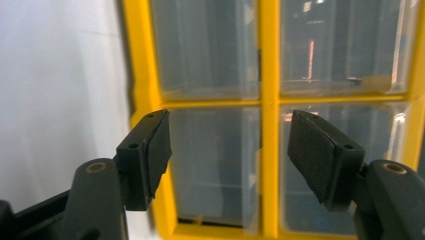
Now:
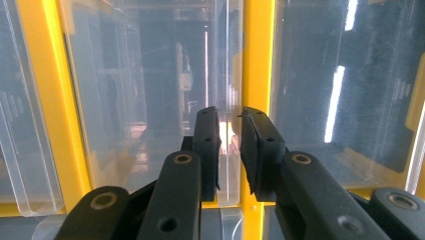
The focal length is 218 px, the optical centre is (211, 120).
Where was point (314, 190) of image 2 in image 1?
on the gripper
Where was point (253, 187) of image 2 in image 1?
on the gripper
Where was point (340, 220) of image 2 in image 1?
on the gripper
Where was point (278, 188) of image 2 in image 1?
on the gripper
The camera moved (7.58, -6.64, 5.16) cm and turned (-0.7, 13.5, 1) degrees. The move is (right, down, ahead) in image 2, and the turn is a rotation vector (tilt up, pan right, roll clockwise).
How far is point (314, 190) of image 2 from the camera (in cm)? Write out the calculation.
In image 1: it moves with the camera, so can't triangulate
Estimated depth ≈ 5.7 cm
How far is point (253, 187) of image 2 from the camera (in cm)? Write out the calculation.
In image 1: it moves with the camera, so can't triangulate
Estimated depth ≈ 8.3 cm
